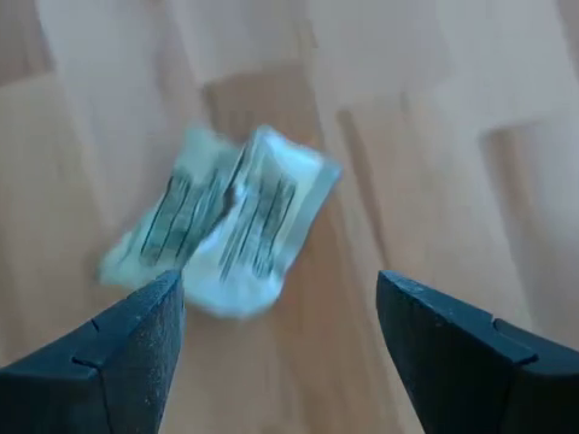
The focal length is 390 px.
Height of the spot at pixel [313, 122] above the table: 0 cm
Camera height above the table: 13 cm
